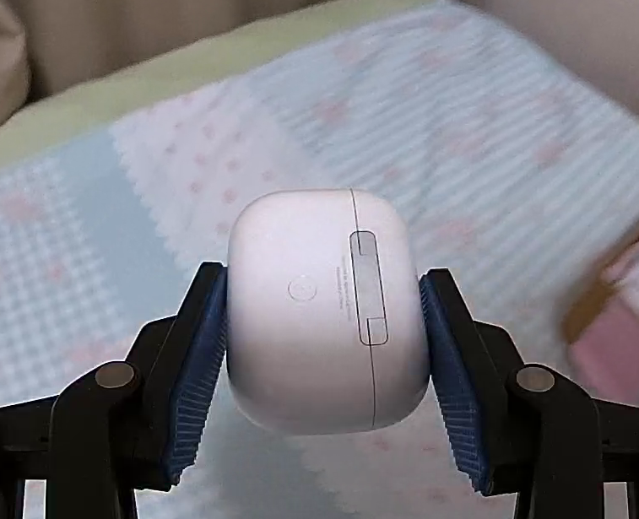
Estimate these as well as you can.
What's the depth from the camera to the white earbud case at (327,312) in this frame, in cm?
roughly 11.6 cm

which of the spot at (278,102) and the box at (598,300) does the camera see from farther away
the spot at (278,102)

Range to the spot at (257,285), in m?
roughly 0.118 m

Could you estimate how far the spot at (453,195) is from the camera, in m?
roughly 0.560 m

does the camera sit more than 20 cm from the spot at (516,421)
no

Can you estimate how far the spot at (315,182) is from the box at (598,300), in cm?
roughly 31.5 cm

